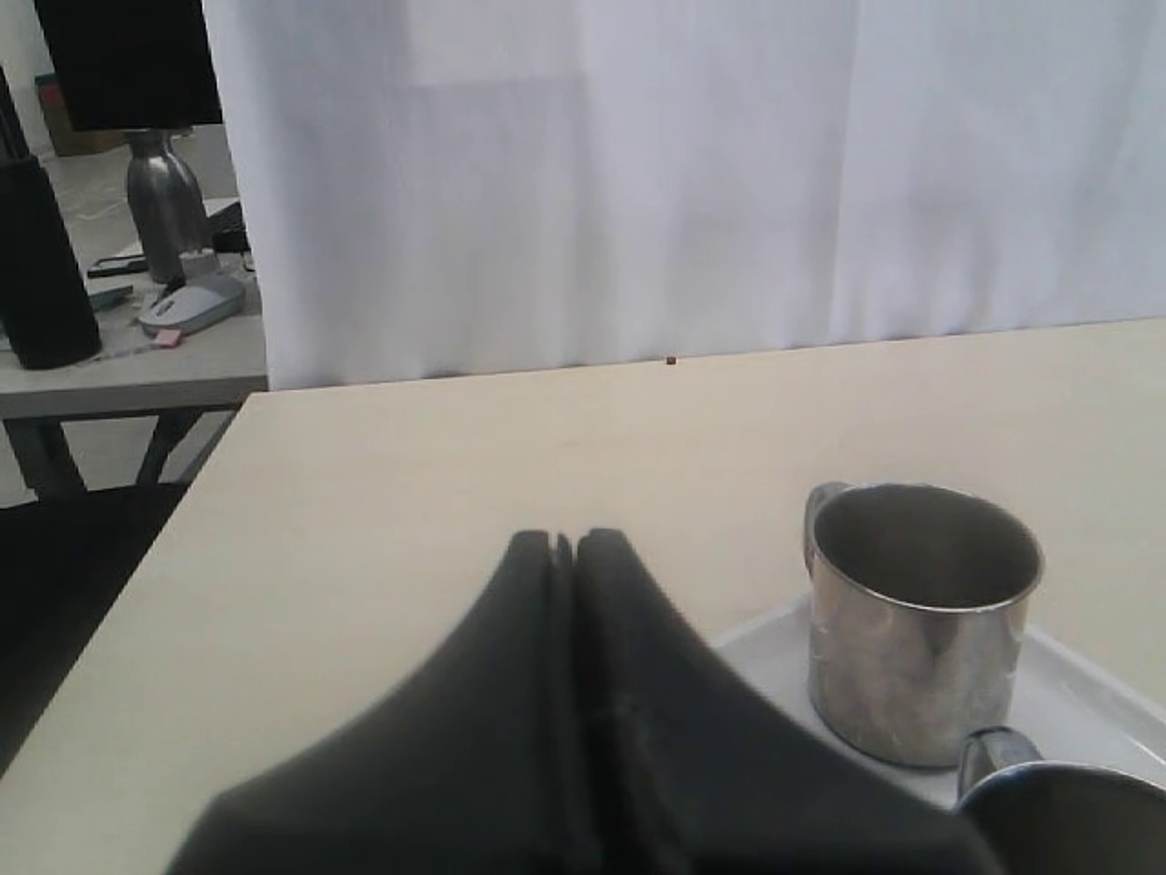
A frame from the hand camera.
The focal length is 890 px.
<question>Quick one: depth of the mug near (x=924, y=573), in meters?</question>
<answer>0.379</answer>
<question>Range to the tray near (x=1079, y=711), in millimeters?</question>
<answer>371</answer>
